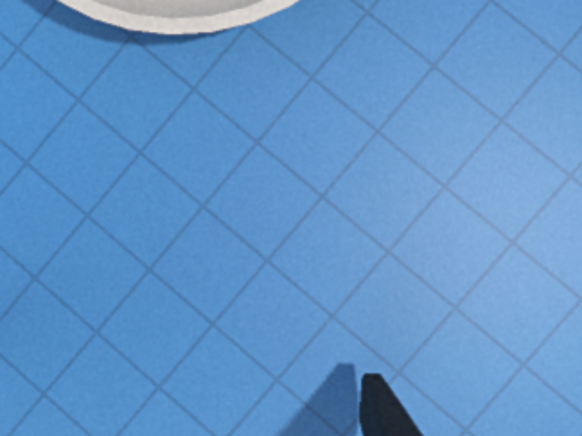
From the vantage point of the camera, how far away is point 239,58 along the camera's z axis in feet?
0.61

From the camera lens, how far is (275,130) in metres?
0.19

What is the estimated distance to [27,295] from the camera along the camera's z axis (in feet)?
0.61

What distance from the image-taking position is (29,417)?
0.19 m

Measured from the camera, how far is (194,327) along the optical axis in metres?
0.19

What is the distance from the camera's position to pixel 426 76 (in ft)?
0.61

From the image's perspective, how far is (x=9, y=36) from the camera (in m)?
0.18

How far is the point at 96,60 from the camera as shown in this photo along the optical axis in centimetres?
18.5

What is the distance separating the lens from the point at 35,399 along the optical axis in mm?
186
